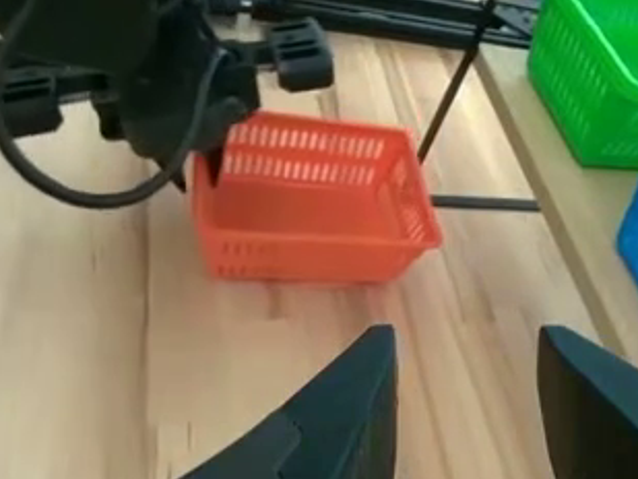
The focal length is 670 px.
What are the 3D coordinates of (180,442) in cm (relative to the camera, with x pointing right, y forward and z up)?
(-7.1, 36.6, -10.7)

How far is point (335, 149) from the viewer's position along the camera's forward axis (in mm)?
491

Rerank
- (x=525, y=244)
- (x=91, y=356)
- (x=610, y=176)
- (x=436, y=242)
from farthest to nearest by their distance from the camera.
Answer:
(x=525, y=244), (x=436, y=242), (x=91, y=356), (x=610, y=176)

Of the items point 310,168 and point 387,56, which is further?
point 387,56

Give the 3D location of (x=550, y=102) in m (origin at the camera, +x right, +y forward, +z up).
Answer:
(0.134, 0.374, 0.080)

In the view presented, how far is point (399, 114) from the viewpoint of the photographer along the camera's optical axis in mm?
600

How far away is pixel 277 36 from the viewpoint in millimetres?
403

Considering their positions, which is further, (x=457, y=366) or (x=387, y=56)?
(x=387, y=56)

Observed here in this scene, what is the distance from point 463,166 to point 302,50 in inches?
9.04

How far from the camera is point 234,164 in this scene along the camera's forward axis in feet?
1.610

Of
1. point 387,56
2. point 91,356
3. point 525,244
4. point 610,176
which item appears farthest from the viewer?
point 387,56

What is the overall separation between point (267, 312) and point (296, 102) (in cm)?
21.8

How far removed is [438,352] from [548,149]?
0.155m

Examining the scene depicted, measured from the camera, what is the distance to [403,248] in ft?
1.405

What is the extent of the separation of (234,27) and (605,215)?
1.345 ft

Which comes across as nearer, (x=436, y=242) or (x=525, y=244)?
(x=436, y=242)

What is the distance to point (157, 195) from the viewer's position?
0.475 m

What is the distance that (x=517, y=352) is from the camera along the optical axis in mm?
453

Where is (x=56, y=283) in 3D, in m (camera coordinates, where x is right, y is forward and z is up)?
(-0.149, 0.413, -0.026)

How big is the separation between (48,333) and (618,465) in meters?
0.367

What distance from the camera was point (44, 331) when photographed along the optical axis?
1.285 feet

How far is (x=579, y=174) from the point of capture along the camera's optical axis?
35.1 centimetres
